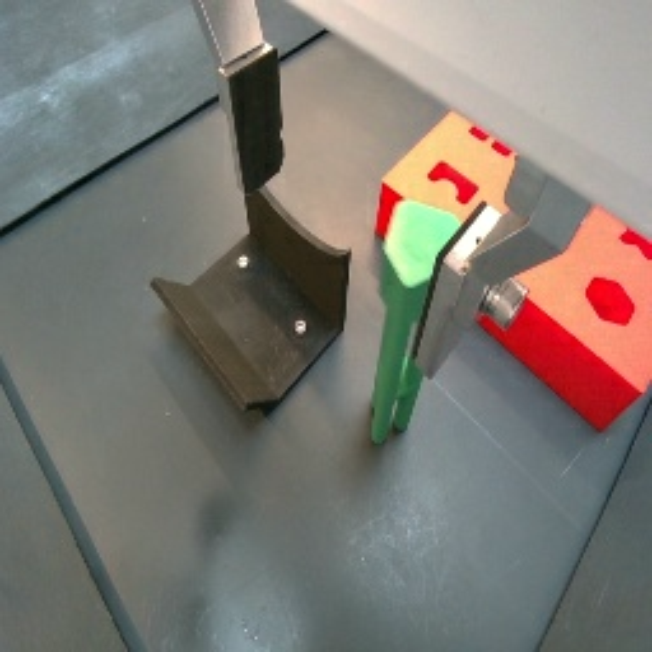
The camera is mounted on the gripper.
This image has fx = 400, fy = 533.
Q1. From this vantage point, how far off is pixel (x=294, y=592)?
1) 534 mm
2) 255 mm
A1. 2

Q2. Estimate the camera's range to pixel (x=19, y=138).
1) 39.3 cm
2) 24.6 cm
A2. 1

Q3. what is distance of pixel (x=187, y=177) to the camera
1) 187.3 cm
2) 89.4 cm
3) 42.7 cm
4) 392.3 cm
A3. 3

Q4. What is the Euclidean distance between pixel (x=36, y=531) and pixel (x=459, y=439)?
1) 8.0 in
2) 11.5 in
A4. 2

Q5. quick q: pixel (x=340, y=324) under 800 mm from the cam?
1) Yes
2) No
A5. 1

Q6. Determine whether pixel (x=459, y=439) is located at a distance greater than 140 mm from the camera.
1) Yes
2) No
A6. 1

